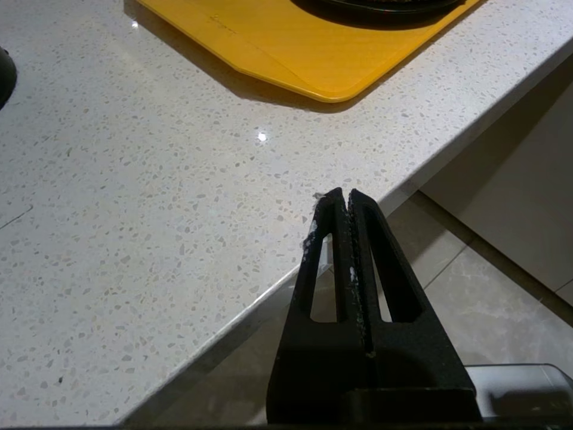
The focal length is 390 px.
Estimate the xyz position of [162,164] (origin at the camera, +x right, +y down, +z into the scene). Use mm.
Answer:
(-85, -35, 271)

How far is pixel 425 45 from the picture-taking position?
32.5cm

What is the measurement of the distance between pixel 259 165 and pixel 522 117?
2.231 feet

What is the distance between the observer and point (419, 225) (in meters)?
1.17

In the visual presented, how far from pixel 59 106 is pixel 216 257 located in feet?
0.62

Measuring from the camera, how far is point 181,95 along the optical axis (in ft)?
1.01

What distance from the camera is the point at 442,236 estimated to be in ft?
3.75

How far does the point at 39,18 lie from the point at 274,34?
0.736 feet

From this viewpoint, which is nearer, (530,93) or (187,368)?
(187,368)

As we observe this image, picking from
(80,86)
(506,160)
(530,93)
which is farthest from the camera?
(506,160)

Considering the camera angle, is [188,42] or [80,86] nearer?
[80,86]

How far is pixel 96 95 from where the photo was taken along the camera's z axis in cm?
31.3

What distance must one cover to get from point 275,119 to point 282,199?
0.235 feet

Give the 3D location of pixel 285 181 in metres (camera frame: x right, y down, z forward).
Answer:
(0.000, -0.022, 0.257)

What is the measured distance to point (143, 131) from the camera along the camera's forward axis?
0.29 meters

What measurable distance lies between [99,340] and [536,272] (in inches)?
40.90

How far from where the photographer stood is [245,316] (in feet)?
0.70

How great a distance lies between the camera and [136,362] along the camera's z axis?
202mm

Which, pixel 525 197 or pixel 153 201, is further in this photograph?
pixel 525 197

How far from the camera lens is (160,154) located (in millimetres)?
276

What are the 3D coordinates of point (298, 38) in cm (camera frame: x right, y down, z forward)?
(1.1, -15.3, 33.5)

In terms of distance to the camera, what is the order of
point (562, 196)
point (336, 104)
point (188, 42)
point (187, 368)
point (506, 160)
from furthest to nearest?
point (506, 160) > point (562, 196) > point (188, 42) > point (336, 104) > point (187, 368)

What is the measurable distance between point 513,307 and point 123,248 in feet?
3.52
